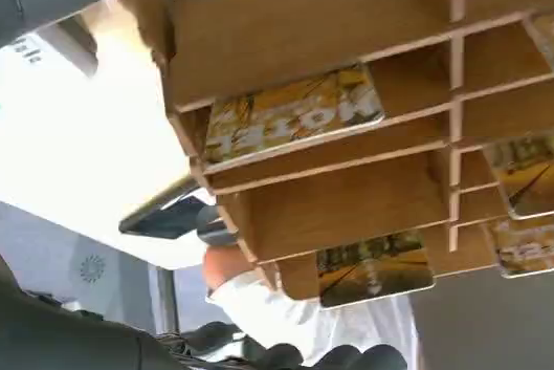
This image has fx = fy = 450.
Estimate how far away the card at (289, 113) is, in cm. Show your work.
Physical span ~ 5.6 cm
Endpoints: (205, 135), (376, 91)
Span in pixels = sqrt((376 - 205)**2 + (135 - 91)**2) = 177 px
Distance = focal length * physical span / span in pixels = 450 * 5.6 / 177 = 14.2 cm
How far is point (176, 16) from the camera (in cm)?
17.6
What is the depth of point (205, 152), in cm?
14.2
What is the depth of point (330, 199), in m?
0.25
